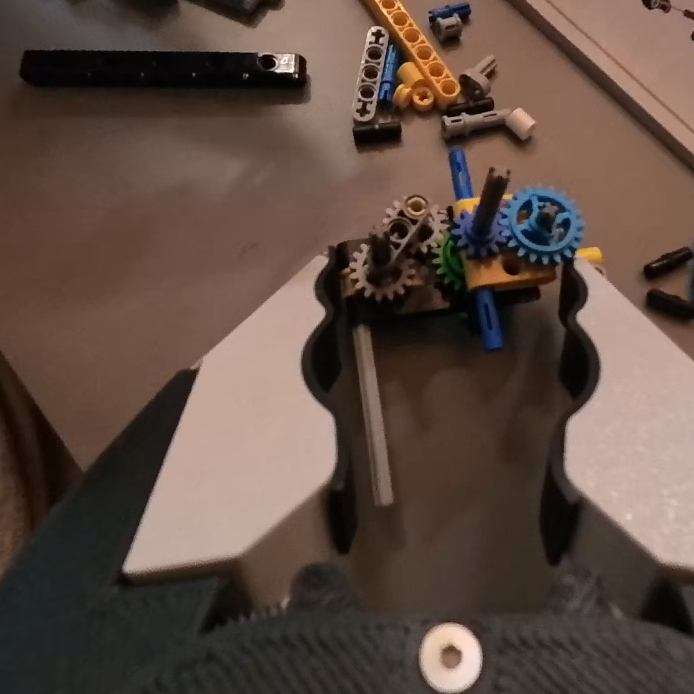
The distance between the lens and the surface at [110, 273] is 16.9cm.
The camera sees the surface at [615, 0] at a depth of 16.6cm.
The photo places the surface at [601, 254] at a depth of 14.5cm.
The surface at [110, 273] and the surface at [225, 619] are 12.6cm apart.
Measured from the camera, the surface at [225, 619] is 6.8cm away.
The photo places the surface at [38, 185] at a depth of 17.8cm.
